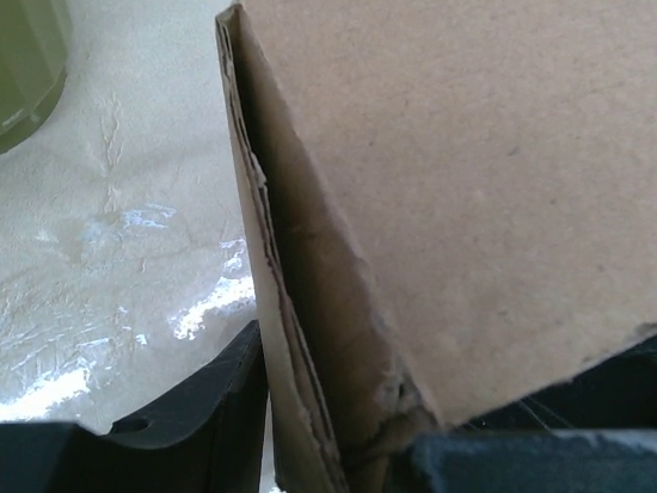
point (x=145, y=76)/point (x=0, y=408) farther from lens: point (x=145, y=76)
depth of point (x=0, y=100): 176 millimetres
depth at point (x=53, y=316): 202 millimetres
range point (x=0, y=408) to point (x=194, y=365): 79 millimetres
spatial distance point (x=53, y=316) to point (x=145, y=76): 128 millimetres
